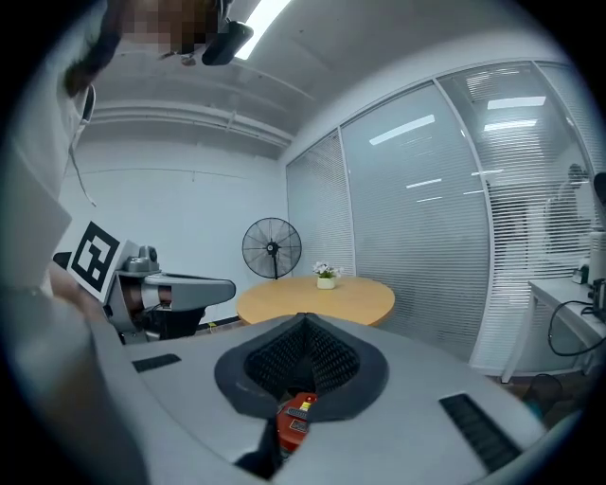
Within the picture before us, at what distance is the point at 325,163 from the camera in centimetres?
153.6

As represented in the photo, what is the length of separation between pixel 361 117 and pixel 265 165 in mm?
1631

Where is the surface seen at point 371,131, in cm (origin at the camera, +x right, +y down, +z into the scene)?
(61.8, -106.7, 106.6)

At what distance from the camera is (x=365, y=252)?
1.232 m

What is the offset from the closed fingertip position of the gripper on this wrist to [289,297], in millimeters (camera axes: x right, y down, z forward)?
(-94, 271, 715)

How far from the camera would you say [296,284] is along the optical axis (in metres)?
1.108

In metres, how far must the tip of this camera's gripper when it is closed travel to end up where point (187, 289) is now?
0.107

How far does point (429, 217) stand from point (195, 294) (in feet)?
4.057

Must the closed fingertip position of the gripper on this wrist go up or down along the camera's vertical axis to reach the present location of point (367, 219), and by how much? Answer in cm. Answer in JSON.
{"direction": "up", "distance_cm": 27.4}

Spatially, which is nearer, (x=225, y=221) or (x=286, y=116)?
(x=225, y=221)

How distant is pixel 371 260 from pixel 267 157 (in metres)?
2.300

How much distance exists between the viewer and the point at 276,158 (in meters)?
2.307

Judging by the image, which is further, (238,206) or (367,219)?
(238,206)

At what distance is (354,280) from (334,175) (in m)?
1.103

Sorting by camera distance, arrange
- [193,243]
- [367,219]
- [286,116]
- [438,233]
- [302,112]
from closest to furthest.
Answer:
[438,233] → [367,219] → [193,243] → [302,112] → [286,116]

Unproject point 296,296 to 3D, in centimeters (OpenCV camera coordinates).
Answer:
(-5.8, 32.3, 85.2)

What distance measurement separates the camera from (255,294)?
89.2cm

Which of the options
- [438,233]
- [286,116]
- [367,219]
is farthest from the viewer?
[286,116]

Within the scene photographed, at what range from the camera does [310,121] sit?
5.471 feet

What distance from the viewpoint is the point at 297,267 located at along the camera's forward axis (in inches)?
79.98

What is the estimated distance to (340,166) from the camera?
1.383 m

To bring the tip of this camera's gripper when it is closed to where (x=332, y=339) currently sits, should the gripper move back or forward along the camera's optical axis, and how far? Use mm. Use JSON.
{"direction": "back", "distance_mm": 30}

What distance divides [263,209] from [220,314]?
5.404ft

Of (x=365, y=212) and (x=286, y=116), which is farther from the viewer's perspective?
(x=286, y=116)

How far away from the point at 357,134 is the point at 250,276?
2167mm

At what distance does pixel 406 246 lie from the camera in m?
0.961

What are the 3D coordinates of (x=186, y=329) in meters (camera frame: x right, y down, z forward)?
(-0.140, 0.100, 0.122)
